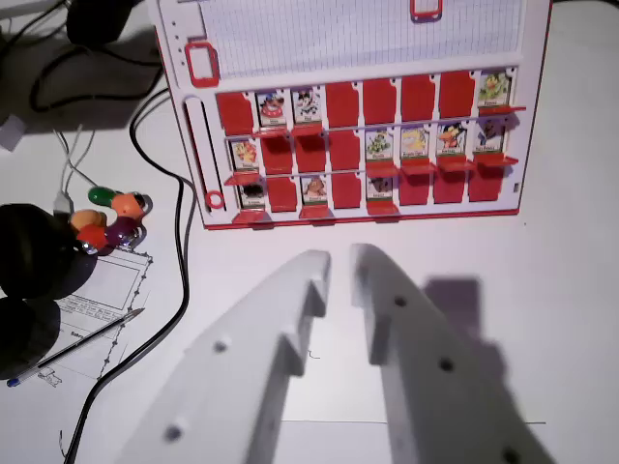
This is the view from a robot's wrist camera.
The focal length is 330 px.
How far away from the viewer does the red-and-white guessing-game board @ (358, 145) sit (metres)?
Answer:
0.303 metres
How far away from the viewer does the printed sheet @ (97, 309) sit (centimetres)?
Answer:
33.7 centimetres
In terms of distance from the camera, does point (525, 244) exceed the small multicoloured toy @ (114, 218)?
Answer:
no
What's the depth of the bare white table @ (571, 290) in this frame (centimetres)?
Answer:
29.3 centimetres
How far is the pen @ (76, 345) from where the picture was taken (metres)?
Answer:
0.325 metres
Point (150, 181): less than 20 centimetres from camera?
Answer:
no
